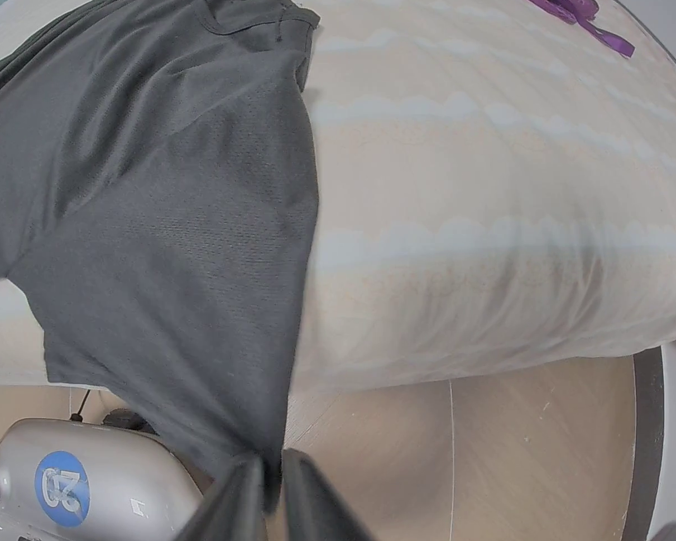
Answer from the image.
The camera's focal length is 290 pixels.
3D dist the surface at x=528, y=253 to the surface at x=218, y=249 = 0.146 metres
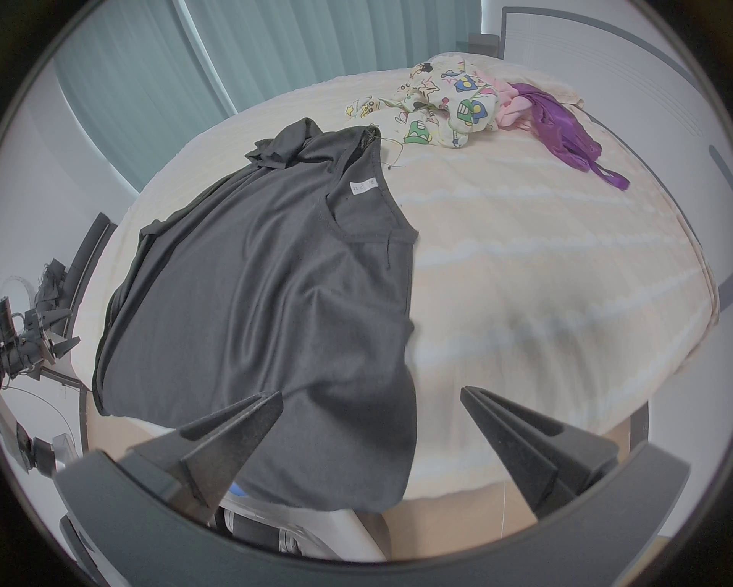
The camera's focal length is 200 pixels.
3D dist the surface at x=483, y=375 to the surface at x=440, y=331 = 0.043 metres
